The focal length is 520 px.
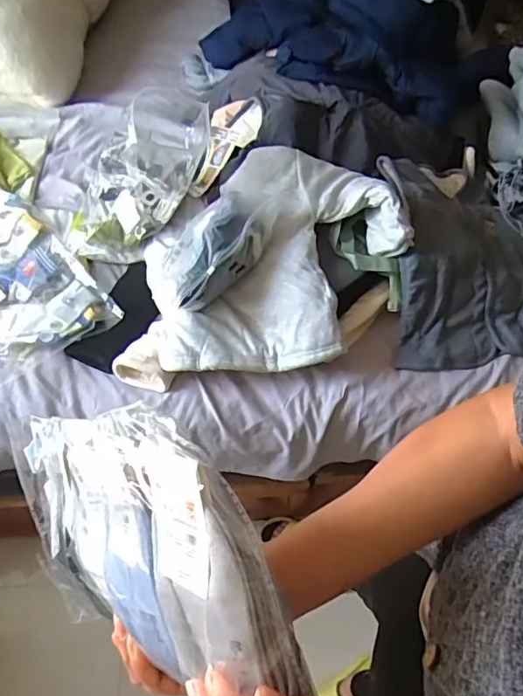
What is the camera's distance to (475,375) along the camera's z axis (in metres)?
0.910

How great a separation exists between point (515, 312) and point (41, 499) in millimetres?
855

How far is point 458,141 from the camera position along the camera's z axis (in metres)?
1.139

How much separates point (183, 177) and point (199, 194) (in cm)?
4.1

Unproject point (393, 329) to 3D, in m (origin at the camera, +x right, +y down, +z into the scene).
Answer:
(0.233, -0.031, 0.908)

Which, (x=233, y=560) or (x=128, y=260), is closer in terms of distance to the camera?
(x=233, y=560)

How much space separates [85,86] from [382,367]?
1121mm

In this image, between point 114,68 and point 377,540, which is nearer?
point 377,540

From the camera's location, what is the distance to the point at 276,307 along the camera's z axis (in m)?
0.865

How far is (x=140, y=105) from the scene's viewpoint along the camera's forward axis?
1.272 meters

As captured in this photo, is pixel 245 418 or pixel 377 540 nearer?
pixel 377 540

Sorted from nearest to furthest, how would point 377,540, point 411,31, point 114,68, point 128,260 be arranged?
1. point 377,540
2. point 128,260
3. point 411,31
4. point 114,68

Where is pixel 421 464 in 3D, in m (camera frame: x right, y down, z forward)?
(0.112, 0.082, 0.356)

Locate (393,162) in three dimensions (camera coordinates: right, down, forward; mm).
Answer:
(251, -347, 1003)

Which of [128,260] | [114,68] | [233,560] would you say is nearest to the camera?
[233,560]

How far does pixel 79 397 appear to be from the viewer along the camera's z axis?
88.9 cm

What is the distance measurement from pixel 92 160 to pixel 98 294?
0.409 m

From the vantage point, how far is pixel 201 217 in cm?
87.5

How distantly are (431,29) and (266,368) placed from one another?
0.954m

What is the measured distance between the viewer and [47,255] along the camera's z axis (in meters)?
0.981

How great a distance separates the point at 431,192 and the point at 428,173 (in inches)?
3.00

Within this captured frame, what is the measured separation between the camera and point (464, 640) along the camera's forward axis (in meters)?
0.276

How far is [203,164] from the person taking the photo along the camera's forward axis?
3.253 ft
